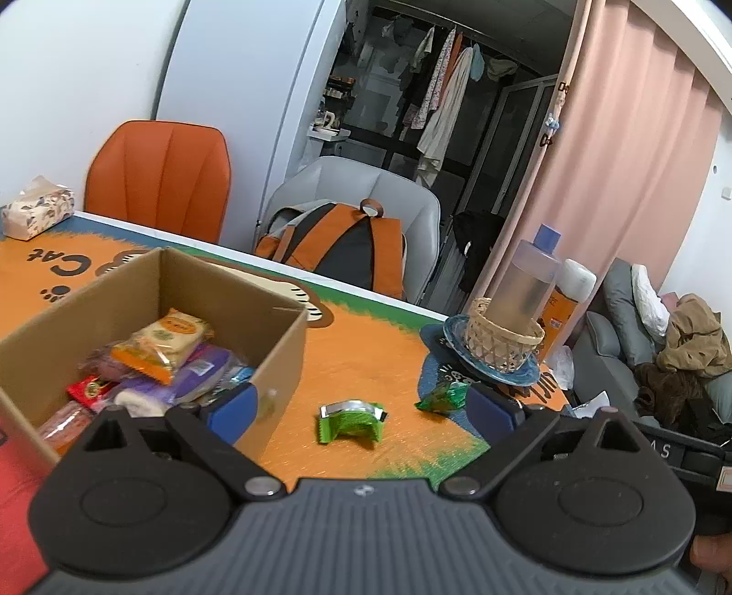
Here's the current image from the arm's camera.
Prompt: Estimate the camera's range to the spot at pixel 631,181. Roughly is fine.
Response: 137 centimeters

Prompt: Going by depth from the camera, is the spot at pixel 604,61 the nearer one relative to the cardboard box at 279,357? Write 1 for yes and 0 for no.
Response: 0

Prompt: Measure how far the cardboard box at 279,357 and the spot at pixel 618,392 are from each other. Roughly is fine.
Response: 183 centimeters

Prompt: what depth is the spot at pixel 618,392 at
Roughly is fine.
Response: 135 centimeters

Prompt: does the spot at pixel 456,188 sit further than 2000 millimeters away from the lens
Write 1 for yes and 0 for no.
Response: 1

